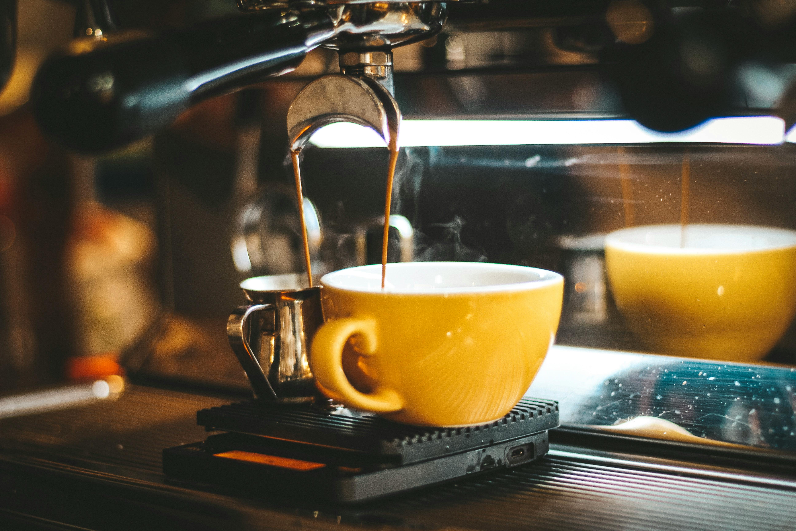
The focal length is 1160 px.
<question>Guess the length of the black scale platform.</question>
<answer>15 centimetres</answer>
